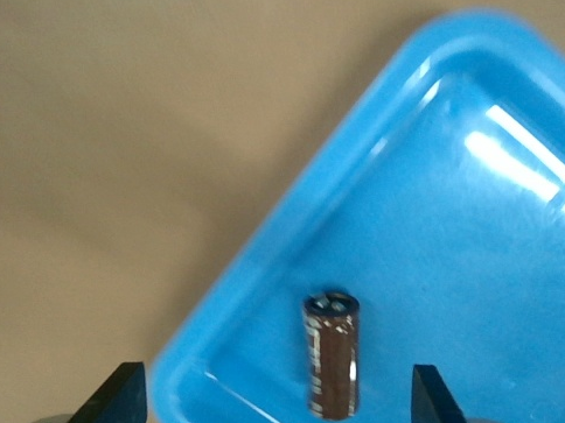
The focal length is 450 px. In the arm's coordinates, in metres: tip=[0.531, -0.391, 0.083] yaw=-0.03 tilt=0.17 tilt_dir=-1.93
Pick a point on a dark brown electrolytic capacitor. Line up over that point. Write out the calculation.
Dark brown electrolytic capacitor: pixel (333, 357)
Going straight down, the gripper lands at: (296, 294)
Gap right in the image ~ 0.021 m
Gap up in the image ~ -0.020 m
Image right, in the arm's axes = (cos(yaw), sin(yaw)) = (cos(-0.03), sin(-0.03)) = (1.000, -0.030)
Image up, in the arm's axes = (-sin(yaw), cos(yaw)) = (0.030, 1.000)
Move = gap right * image right + gap up * image up = 0.021 * (1.000, -0.030) + (-0.020) * (0.030, 1.000) = (0.020, -0.021) m
Goal = tip + move = (0.531, -0.391) + (0.020, -0.021) = (0.551, -0.412) m
Length of the move = sqrt(0.020**2 + (-0.021)**2) = 0.029 m
Already lined up (within 0.02 m)? 0.029 >= 0.02, so no
